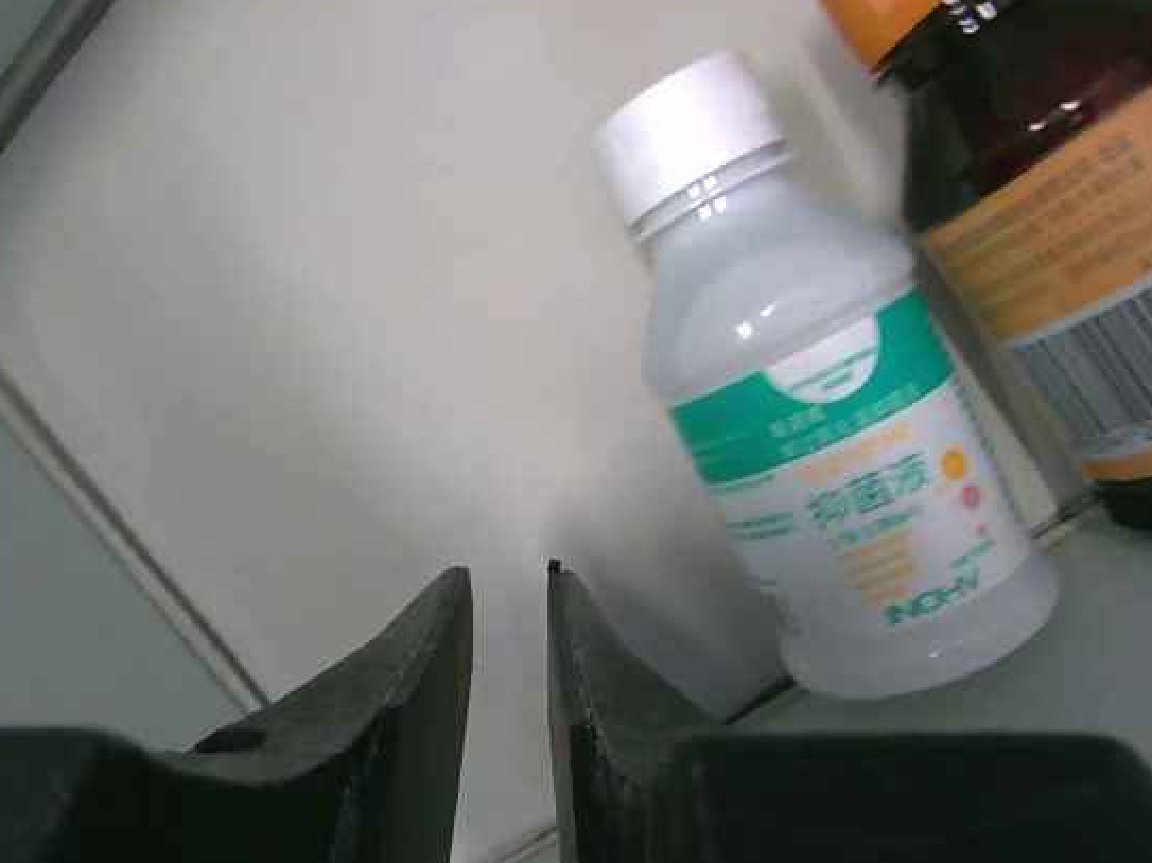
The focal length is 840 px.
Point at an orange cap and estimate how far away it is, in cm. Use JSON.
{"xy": [873, 11], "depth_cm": 11.8}
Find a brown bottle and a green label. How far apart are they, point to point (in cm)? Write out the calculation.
Brown bottle: at (1053, 174), depth ≈ 11.2 cm
Green label: at (764, 423), depth ≈ 12.4 cm
Offset across the image ≈ 4.9 cm
Depth offset = 12.4 - 11.2 = 1.2 cm
Distance = √(offset across the image² + depth offset²) = √(4.9² + 1.2²) = 5.0 cm
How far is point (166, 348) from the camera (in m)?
0.20
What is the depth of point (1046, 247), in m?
0.12
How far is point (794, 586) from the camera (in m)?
0.13
